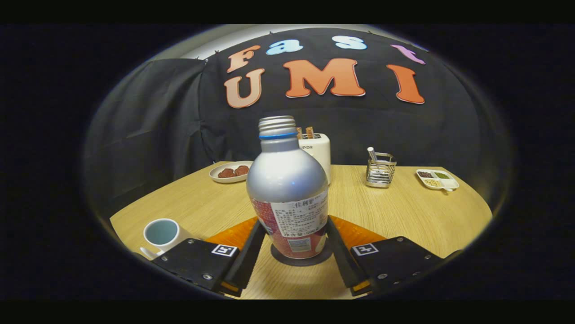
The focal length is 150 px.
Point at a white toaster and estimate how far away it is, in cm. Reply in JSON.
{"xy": [316, 145], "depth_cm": 39.3}
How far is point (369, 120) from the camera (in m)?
0.559
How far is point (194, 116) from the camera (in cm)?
70.8
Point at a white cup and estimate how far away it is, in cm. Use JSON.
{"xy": [176, 234], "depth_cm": 13.6}
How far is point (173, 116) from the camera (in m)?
0.612
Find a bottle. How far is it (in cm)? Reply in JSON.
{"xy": [286, 182], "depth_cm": 9.5}
